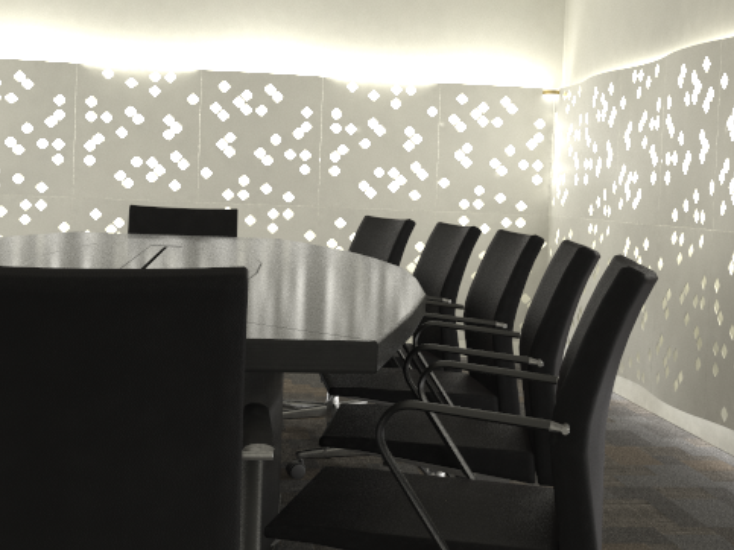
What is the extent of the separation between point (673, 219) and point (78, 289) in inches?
154

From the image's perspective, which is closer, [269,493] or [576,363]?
[576,363]

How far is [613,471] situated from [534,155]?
2.98 m

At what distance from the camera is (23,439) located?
56.4 inches

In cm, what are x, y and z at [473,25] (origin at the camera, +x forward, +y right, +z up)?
(694, 55, 130)

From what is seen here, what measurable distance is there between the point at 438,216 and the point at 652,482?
3.01m

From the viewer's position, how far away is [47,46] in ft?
22.1

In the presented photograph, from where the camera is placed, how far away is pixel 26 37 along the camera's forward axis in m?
6.73

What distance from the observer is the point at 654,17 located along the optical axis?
548cm

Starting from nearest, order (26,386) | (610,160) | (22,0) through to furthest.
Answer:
(26,386) < (610,160) < (22,0)

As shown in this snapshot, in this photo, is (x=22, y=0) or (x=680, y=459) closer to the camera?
(x=680, y=459)

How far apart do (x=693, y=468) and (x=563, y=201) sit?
9.36 ft

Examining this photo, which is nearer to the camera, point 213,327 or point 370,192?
point 213,327

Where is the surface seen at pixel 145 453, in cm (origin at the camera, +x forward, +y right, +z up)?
(146, -24, -19)

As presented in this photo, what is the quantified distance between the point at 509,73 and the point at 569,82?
0.32 metres

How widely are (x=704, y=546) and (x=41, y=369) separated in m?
2.28

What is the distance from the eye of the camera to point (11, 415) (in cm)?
143

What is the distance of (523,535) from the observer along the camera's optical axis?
1.85 meters

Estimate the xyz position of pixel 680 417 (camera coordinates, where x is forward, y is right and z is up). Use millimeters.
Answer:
(5030, 1182, -537)

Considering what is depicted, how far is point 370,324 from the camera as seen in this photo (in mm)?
1881

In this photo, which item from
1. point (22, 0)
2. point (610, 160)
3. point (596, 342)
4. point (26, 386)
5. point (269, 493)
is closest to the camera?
point (26, 386)

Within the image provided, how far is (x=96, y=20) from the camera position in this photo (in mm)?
6755

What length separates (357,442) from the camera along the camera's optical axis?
2.50 meters
